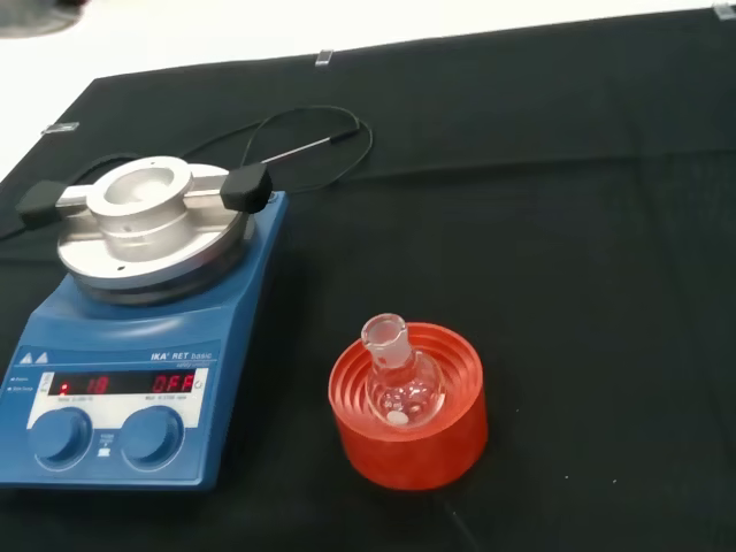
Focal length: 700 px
- depth reading for the stand @ <408, 435> (cm): 39.7
- depth reading for the flask @ <397, 375> (cm): 40.5
- depth reading for the surface at <232, 98> (cm): 87.3
- depth reading for the surface at <453, 447> (cm): 40.5
- depth reading for the surface at <719, 165> (cm): 60.9
- depth reading for the surface at <271, 30> (cm): 103.7
